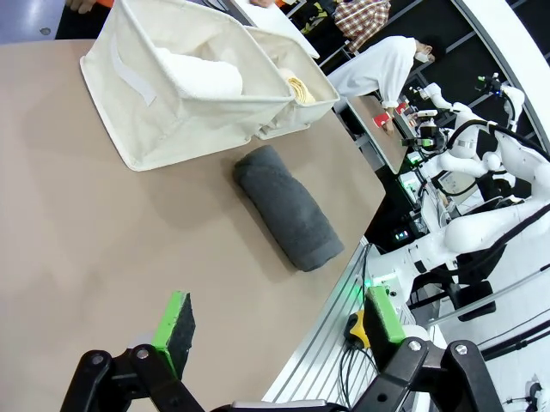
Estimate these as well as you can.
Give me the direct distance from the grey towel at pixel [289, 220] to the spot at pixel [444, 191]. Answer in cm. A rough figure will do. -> 267
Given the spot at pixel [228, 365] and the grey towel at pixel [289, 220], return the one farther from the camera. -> grey towel at pixel [289, 220]
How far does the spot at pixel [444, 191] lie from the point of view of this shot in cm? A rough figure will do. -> 262
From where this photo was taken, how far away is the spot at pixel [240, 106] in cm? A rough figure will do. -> 40
